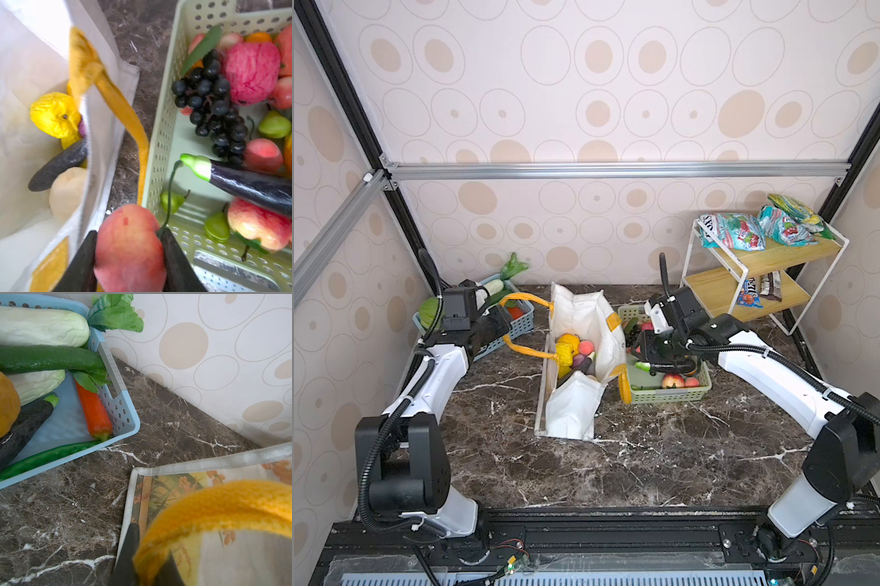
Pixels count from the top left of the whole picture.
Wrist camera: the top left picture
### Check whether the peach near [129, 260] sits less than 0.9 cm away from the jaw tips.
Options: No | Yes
No

